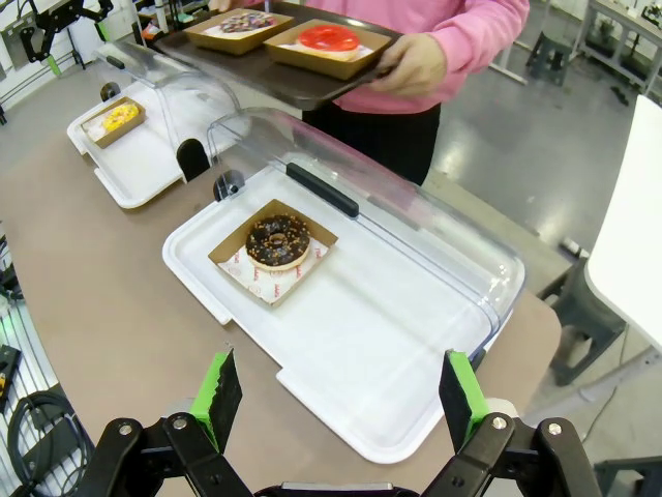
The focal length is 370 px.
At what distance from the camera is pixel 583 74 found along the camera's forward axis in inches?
116.06

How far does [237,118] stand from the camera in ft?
1.519

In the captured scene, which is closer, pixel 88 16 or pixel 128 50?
pixel 88 16

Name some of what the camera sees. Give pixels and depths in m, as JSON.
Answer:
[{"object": "chocolate donut", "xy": [277, 238], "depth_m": 0.537}]

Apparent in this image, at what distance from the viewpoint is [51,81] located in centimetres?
263.7

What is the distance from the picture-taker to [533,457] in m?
0.079

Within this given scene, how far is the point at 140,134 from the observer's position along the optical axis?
2.418 feet

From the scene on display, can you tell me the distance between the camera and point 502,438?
80 millimetres

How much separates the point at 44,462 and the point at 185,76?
0.733 m

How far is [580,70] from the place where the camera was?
9.770 feet

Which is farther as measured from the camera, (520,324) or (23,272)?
(23,272)

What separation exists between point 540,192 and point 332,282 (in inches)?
74.24

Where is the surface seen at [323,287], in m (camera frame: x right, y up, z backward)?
(-0.012, -0.042, -0.520)

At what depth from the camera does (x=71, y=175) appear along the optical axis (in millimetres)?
675

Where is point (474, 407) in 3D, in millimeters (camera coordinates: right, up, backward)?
(41, -43, -96)

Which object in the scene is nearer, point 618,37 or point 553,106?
point 553,106

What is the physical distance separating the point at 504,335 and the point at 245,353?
355 millimetres

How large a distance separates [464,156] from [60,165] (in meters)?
2.003
